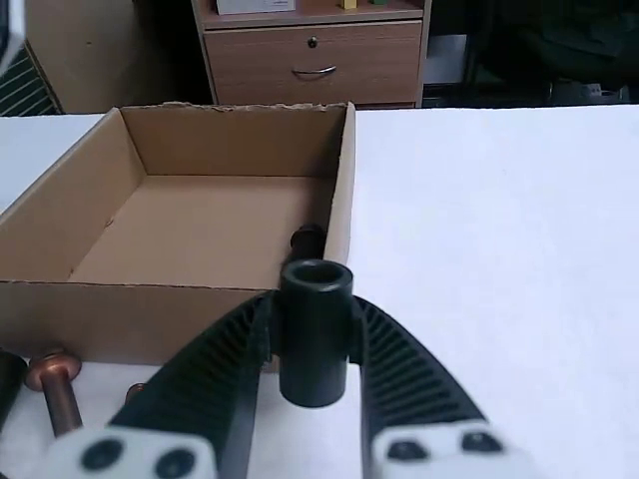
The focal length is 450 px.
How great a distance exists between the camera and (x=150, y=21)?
1067 mm

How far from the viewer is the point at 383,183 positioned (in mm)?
278

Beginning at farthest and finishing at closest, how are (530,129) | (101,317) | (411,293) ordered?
1. (530,129)
2. (411,293)
3. (101,317)

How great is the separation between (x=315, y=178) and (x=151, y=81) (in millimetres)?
949

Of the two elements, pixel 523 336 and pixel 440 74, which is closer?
pixel 523 336

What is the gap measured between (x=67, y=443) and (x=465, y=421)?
0.219 feet

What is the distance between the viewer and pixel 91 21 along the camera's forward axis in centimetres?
85.3

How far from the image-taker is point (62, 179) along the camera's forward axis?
23.0cm

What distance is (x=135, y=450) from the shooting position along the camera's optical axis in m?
0.072

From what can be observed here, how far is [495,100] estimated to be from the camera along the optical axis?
1.346m

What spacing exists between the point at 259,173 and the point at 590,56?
106.1 cm

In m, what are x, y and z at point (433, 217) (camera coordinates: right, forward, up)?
(0.065, 0.252, 0.009)

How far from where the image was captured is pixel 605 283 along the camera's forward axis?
209 mm

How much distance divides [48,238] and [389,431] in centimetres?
20.7

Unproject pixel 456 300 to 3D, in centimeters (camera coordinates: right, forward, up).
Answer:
(6.4, 20.8, -3.1)

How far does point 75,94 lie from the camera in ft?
2.684

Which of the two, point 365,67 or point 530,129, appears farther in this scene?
point 365,67
